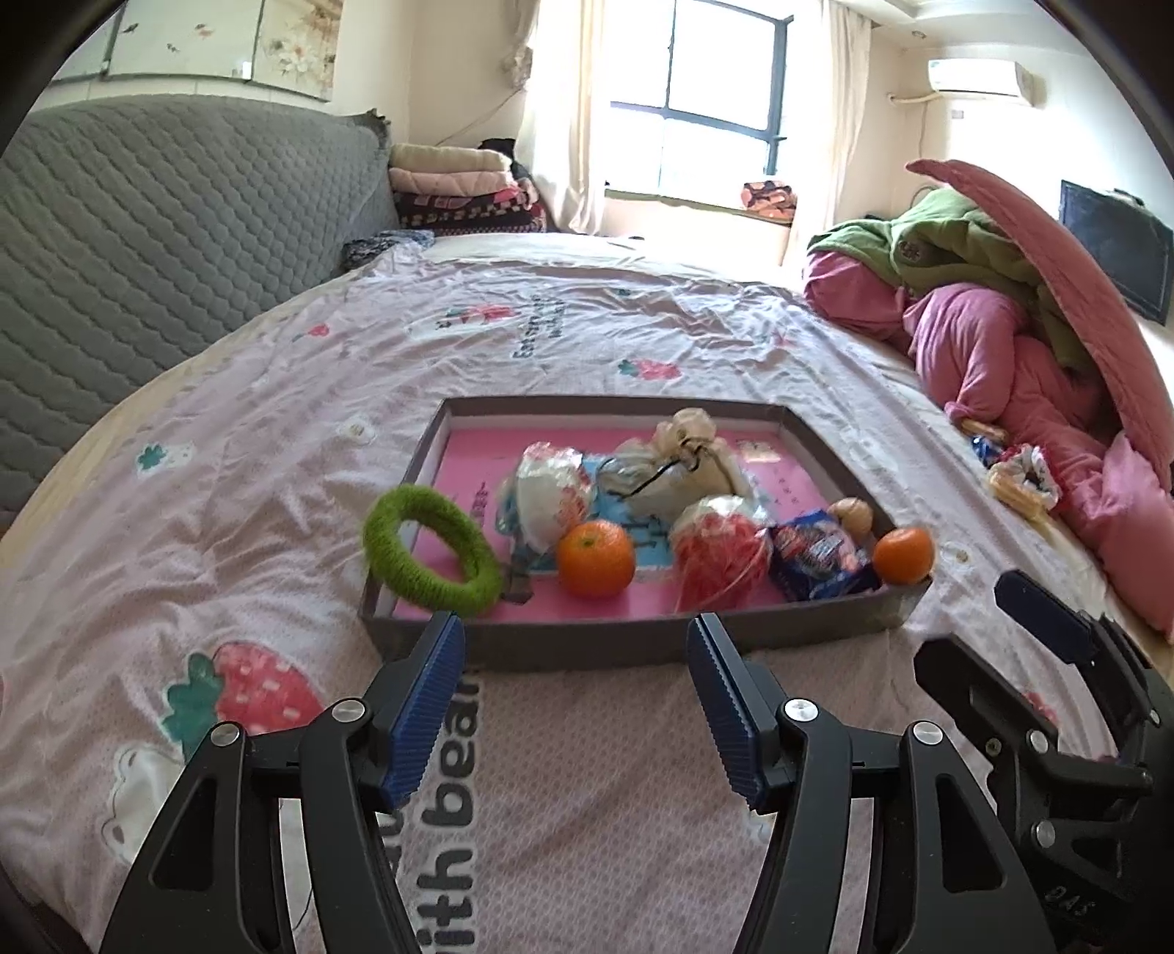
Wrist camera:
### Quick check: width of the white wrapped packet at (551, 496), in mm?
43 mm

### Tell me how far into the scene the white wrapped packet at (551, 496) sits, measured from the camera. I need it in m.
0.227 m

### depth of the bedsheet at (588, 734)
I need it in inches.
6.8 in

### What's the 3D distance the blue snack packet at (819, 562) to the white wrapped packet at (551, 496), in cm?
14.4 cm

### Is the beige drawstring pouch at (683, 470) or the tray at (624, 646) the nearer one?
the tray

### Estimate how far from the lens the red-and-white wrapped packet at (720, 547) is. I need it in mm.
197 mm

